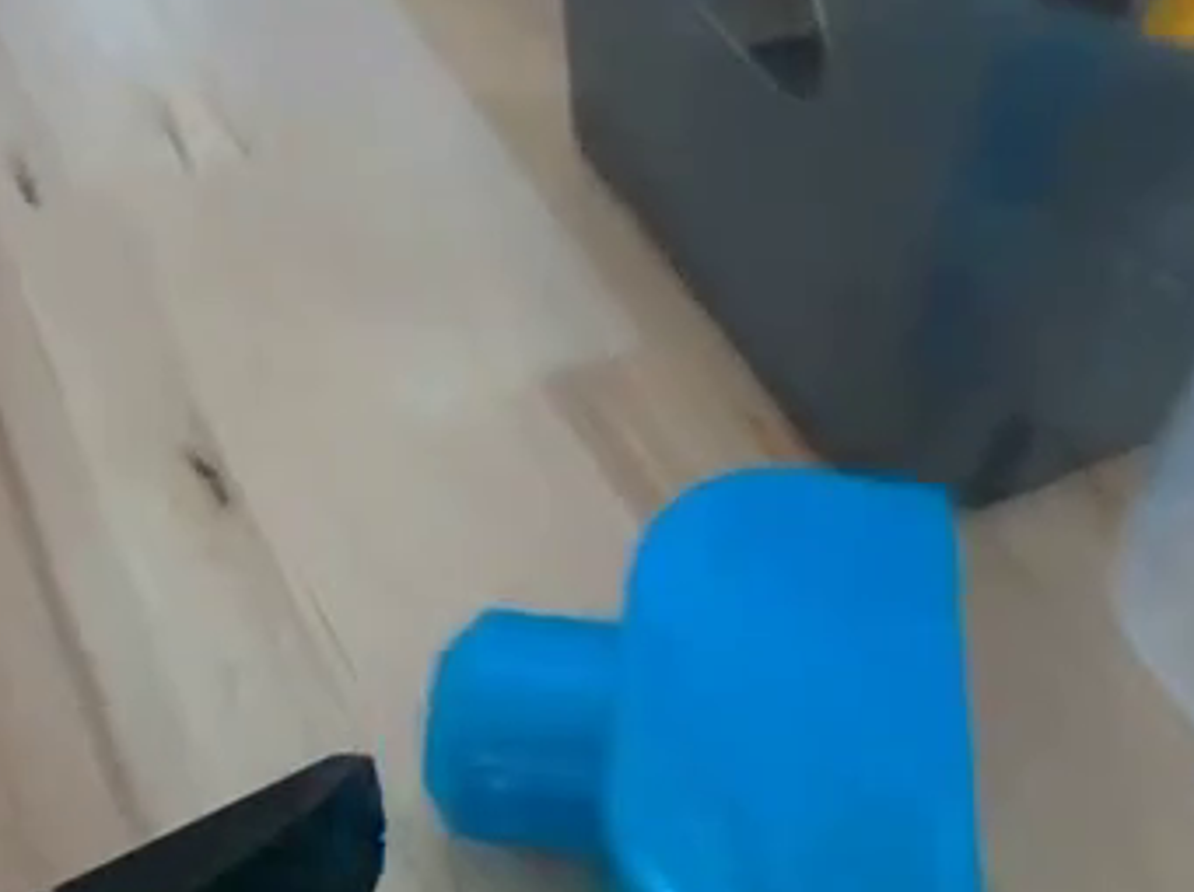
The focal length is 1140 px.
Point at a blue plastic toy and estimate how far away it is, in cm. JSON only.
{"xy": [712, 743], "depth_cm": 11.6}
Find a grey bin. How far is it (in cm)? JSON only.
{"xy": [947, 183], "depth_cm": 12.9}
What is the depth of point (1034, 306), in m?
0.138
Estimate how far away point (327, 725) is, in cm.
14.6
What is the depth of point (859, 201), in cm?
14.4
